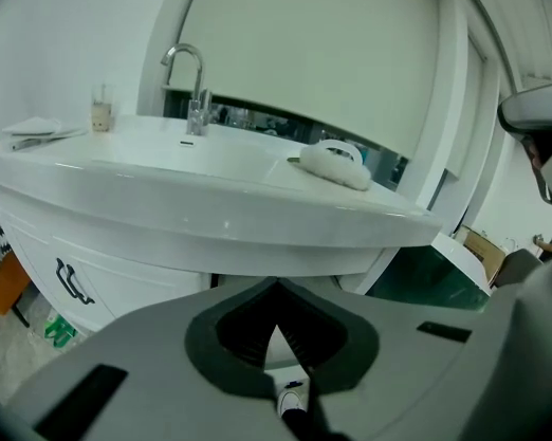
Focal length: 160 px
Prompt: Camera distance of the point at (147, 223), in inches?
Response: 4.6 inches

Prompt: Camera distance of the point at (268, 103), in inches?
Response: 23.7 inches

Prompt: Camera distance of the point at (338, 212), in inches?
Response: 5.8 inches

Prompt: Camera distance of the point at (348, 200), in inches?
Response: 6.0 inches

